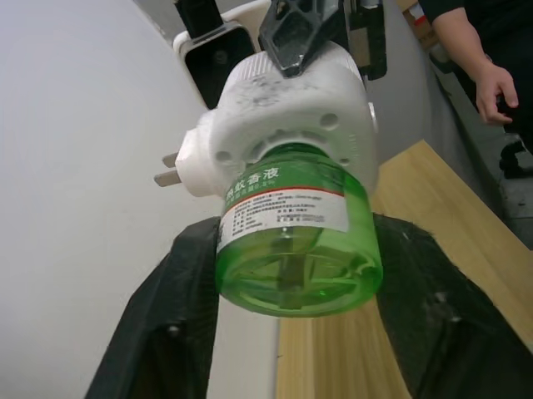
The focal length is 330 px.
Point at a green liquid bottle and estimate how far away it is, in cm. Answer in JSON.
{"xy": [298, 249], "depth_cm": 7.0}
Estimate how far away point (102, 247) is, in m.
0.303
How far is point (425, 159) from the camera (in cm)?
48.2
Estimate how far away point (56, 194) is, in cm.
29.5
